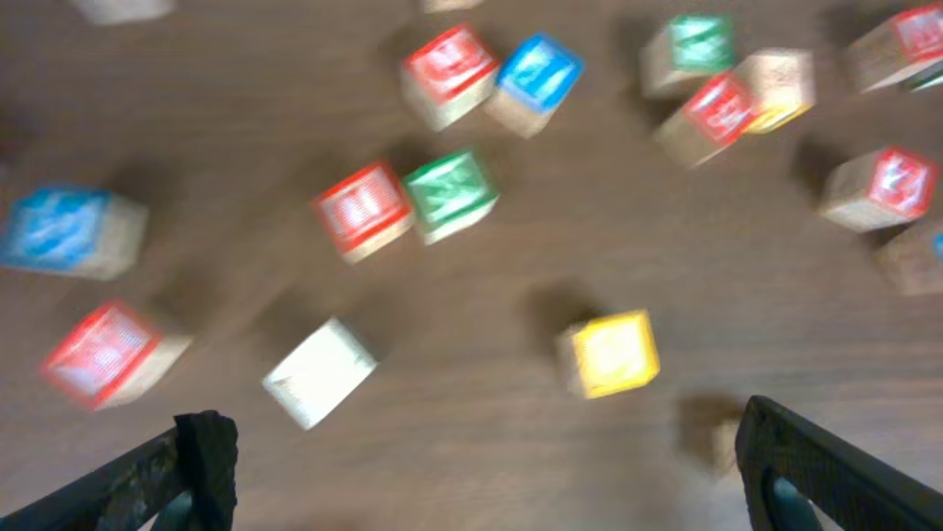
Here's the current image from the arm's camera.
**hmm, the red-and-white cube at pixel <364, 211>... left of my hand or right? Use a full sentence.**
To line up with the red-and-white cube at pixel <364, 211>, the gripper must shift left.

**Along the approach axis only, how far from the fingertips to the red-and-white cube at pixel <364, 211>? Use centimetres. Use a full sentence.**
The gripper's remaining advance to be level with the red-and-white cube at pixel <364, 211> is 14.2 centimetres.

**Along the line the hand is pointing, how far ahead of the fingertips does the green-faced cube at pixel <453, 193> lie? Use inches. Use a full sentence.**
The remaining forward travel before the fingers are even with the green-faced cube at pixel <453, 193> is 6.0 inches.

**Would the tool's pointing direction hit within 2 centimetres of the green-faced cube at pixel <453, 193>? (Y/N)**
Y

